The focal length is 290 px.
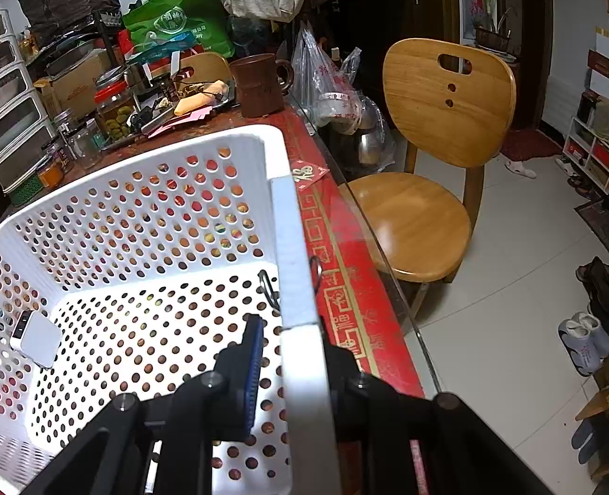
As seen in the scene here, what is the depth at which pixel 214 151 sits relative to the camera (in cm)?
17.7

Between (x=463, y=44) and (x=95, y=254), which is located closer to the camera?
(x=95, y=254)

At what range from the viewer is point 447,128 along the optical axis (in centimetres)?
70.1

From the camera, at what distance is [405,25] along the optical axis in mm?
807

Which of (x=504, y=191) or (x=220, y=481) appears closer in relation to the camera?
(x=220, y=481)

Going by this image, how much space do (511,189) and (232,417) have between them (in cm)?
193.1

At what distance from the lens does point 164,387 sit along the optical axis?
0.18 meters

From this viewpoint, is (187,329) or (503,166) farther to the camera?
(503,166)

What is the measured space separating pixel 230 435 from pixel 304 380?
2.8 centimetres

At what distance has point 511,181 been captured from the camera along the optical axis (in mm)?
1476

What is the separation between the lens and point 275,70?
0.47m

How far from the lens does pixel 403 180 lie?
3.004 ft

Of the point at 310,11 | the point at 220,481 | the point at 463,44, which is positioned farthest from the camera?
the point at 463,44

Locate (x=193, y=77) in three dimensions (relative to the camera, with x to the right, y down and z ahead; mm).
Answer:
(-404, -643, 887)

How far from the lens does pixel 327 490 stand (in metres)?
0.05

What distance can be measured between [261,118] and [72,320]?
1.517ft

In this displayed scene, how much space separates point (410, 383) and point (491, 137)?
2.219ft

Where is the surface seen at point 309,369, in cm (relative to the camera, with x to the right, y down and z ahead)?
(0.2, 3.2, 7.2)

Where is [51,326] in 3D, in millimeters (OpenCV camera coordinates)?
(-256, 82, 200)

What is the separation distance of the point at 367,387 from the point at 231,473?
13.3 centimetres

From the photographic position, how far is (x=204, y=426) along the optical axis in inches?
2.33

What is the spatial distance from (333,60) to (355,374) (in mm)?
853

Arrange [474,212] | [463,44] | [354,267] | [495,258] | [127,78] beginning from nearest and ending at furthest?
[354,267], [127,78], [474,212], [495,258], [463,44]
